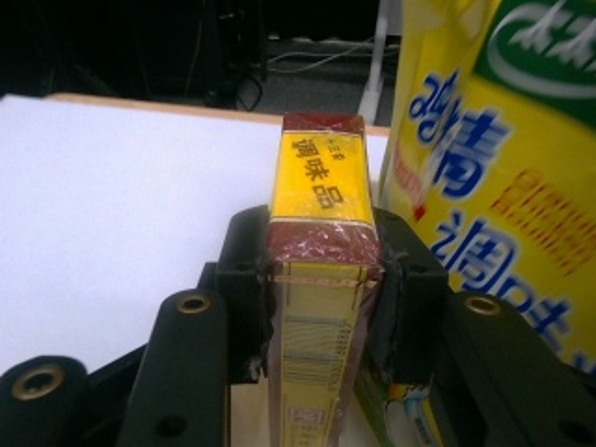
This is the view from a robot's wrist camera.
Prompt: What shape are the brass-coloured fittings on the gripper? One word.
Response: Round

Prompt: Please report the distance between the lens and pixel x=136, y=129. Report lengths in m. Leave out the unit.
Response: 0.372

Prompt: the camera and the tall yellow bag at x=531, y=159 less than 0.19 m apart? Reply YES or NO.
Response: YES

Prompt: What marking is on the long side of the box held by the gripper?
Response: It has a printed barcode on it.

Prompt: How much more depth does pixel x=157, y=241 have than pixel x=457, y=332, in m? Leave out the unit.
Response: 0.211

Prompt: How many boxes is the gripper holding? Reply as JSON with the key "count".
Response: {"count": 1}

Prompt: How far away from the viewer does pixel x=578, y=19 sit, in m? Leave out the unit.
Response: 0.072

